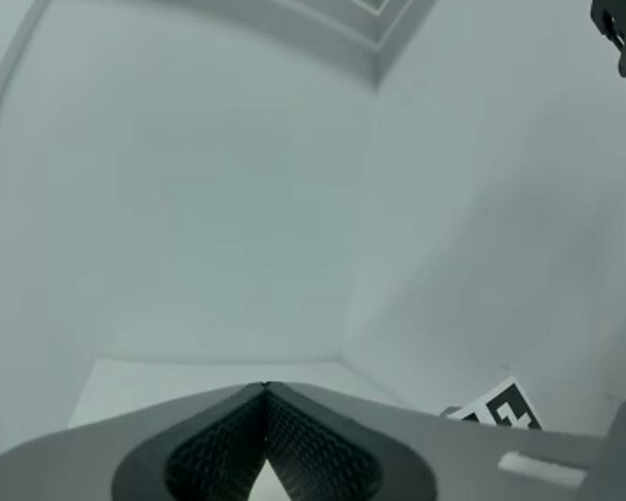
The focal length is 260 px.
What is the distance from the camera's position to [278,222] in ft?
1.980

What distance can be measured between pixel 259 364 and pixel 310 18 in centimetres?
93.9

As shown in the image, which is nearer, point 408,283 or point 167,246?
point 167,246

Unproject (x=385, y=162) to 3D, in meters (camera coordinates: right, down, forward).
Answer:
(0.194, -0.230, 0.682)

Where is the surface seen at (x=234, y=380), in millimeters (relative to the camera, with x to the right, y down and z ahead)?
(-155, 269, 492)

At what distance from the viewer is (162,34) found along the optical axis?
432 millimetres

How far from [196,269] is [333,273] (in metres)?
0.346

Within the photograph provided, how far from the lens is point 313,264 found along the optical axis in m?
0.661

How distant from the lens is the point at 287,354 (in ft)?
2.102

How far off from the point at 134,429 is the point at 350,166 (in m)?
0.720

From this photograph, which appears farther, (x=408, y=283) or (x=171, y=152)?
(x=408, y=283)

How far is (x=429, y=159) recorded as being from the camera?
572 millimetres

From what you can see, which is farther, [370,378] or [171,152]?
[370,378]

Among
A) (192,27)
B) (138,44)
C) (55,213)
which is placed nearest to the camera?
(55,213)

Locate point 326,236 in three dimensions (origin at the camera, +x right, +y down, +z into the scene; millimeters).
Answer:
(34, -36, 674)

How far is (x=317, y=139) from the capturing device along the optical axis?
0.645 metres

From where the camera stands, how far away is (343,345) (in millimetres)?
716

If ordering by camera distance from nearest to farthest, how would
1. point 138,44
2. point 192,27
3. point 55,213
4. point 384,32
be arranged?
1. point 55,213
2. point 138,44
3. point 192,27
4. point 384,32

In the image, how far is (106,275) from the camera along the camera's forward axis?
0.418 metres

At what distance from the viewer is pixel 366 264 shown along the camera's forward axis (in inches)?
27.42

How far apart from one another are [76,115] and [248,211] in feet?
1.366

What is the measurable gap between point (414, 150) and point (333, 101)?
0.249 m

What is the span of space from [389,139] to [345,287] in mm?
412
